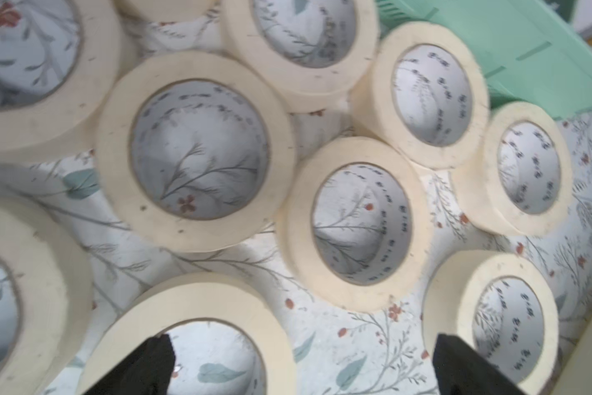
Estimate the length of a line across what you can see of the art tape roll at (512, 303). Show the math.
True size ≈ 11.8 cm
Edges: (429, 284), (557, 340)
Size in pixels = √((557 - 429)² + (340 - 284)²) = 140 px
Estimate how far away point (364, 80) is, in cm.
21.6
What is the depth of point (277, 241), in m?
0.21
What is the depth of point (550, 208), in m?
0.25
